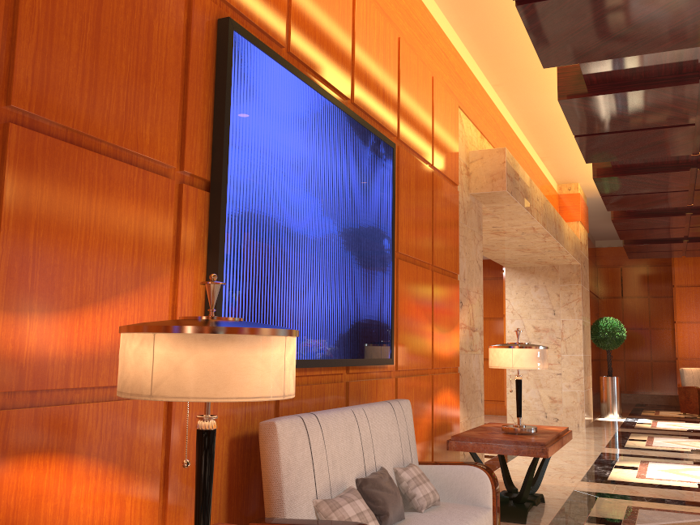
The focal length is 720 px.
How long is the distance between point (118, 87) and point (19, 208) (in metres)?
0.61

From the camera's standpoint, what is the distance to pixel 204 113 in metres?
2.87

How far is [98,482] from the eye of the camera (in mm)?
2286

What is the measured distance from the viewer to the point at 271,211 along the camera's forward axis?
3243 mm

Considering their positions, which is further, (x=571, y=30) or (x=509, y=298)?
(x=509, y=298)

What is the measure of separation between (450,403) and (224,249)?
3537 millimetres

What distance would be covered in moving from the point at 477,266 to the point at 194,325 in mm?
5716

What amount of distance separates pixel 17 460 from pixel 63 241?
642mm

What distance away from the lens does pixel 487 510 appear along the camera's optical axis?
13.0 feet

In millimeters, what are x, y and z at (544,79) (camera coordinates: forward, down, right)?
(7832, -1998, 2130)

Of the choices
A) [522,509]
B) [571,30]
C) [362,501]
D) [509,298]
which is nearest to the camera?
[362,501]

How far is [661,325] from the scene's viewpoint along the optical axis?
18.1 m

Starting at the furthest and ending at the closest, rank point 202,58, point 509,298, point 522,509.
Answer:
point 509,298 → point 522,509 → point 202,58

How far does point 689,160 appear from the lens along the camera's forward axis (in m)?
8.00

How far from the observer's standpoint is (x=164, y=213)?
263cm

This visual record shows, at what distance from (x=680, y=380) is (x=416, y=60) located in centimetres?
1238

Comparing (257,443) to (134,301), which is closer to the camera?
(134,301)

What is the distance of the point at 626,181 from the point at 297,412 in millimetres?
6496

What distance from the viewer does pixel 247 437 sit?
3.10m

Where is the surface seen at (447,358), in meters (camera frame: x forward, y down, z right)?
(5.91, 0.79, 0.80)

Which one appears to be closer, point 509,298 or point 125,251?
point 125,251

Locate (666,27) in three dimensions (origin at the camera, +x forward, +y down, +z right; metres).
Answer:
(4.55, -1.49, 2.01)

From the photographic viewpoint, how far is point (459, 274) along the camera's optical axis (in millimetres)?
6514
